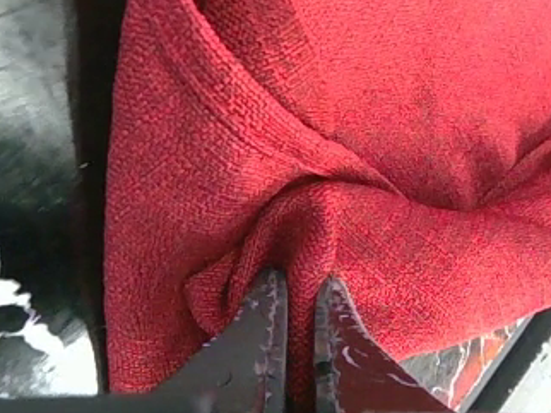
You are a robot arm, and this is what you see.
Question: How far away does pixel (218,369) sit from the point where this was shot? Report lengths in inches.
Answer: 3.5

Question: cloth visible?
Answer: Yes.

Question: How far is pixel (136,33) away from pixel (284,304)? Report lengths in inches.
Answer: 2.1

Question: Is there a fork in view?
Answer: No.

